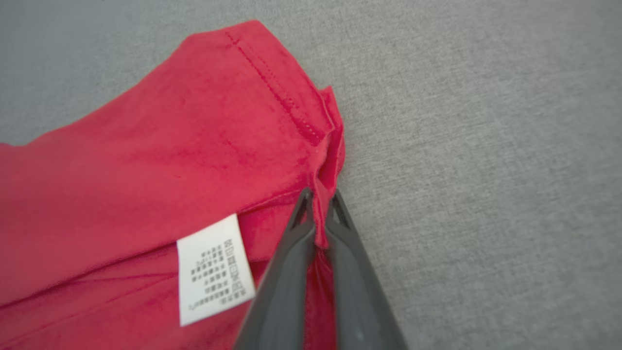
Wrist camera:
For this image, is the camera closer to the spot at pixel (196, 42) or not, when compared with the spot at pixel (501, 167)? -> nope
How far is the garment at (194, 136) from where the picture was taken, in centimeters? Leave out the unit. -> 12.0
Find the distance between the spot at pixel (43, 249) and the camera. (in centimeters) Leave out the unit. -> 10.7
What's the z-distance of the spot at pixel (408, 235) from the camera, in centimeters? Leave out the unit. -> 9.5
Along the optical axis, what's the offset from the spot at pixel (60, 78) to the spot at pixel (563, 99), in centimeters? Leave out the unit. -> -6.0
